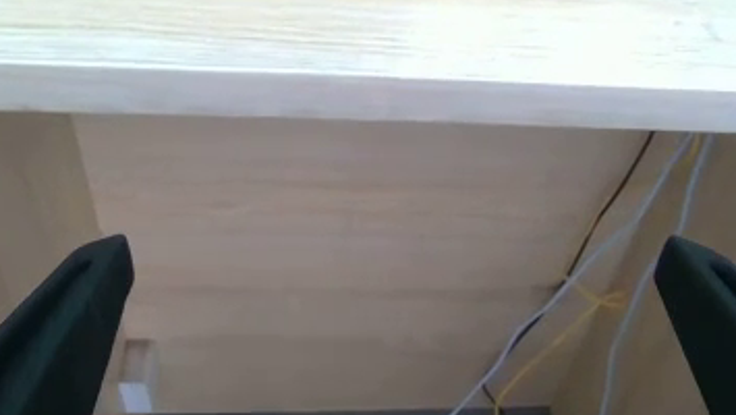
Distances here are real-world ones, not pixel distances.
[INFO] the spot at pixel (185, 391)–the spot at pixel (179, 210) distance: 39.8 cm.
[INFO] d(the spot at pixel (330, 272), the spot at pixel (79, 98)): 72.9 cm.
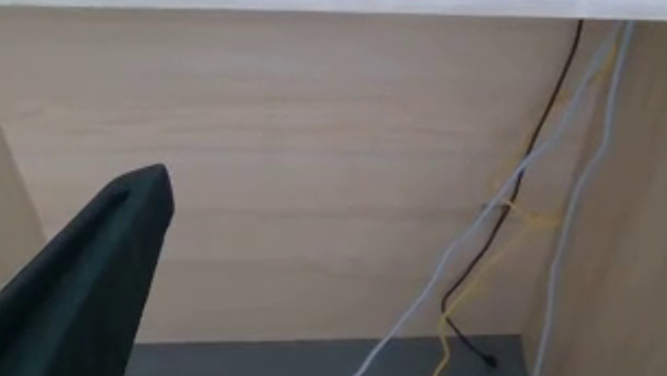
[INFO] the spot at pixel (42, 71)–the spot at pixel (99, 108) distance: 7.3 cm.
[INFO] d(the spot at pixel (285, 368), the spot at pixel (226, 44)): 58.5 cm.
